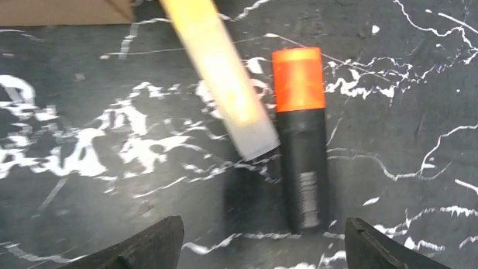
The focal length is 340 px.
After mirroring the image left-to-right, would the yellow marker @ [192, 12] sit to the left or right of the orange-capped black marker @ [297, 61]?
right
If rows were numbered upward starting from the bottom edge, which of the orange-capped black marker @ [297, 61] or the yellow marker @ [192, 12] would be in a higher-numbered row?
the yellow marker
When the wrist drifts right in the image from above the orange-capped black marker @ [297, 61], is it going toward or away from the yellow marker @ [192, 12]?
away from
